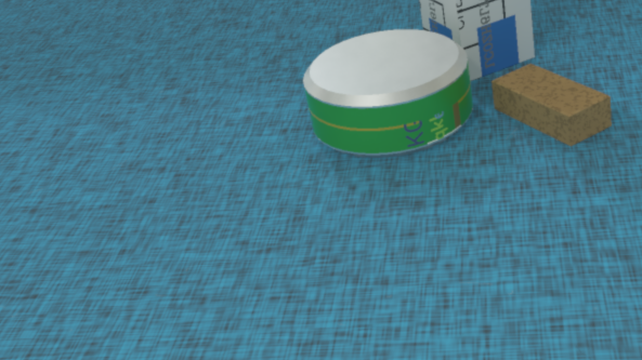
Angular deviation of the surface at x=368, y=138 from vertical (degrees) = 0
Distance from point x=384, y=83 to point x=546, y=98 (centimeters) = 7.8
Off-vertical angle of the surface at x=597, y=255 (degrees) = 90
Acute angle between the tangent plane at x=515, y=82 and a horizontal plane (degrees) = 1
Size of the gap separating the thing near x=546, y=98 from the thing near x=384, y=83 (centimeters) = 1.1
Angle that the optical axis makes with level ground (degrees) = 31
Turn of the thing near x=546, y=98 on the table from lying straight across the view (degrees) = 60
